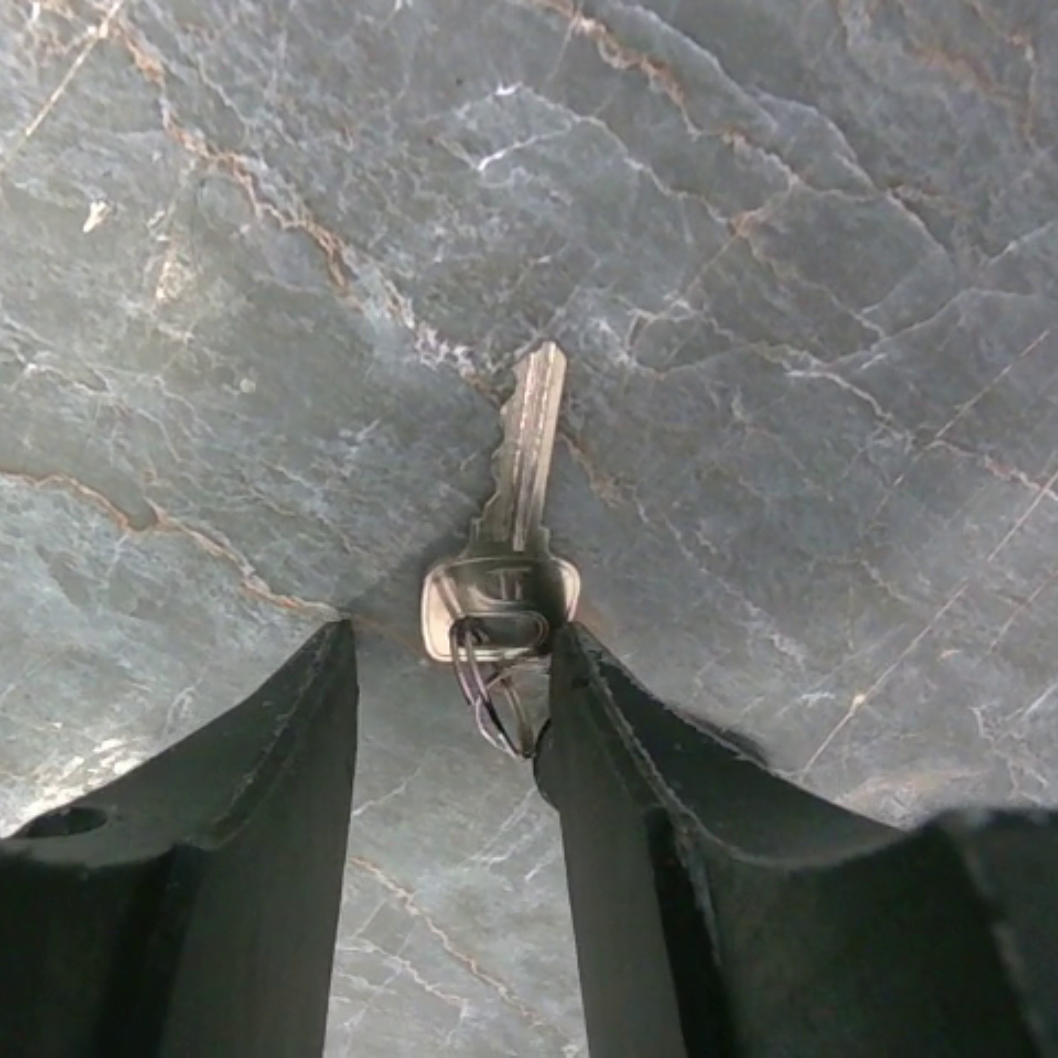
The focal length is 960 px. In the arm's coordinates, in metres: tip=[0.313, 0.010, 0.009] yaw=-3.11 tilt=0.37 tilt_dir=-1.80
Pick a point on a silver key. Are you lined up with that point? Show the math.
Silver key: at (503, 585)
Where the gripper would land: (452, 639)
Offset right in the image ≈ 0.007 m
Offset up in the image ≈ 0.011 m
Image right, in the arm's axes = (cos(yaw), sin(yaw)) = (cos(-3.11), sin(-3.11)) = (-1.000, -0.032)
Image up, in the arm's axes = (-sin(yaw), cos(yaw)) = (0.032, -1.000)
Move = offset right · image right + offset up · image up = 0.007 · (-1.000, -0.032) + 0.011 · (0.032, -1.000) = (-0.007, -0.011) m
Goal = tip + move = (0.313, 0.010) + (-0.007, -0.011) = (0.306, -0.001) m
Distance to move = √((-0.007)² + (-0.011)²) = 0.013 m
Lined up (within 0.02 m)? 0.013 < 0.02, so yes
